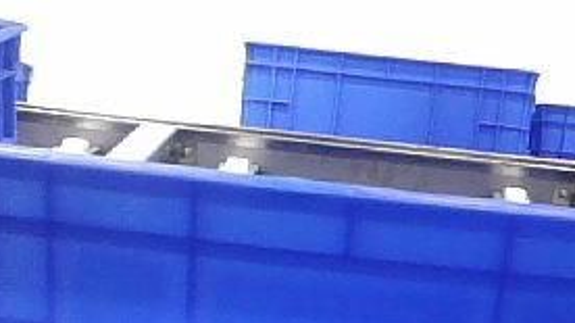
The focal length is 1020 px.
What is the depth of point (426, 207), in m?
0.44
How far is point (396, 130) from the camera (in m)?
1.51
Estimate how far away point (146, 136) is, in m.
1.08
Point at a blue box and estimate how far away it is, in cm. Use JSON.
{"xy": [296, 88], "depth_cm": 150.5}
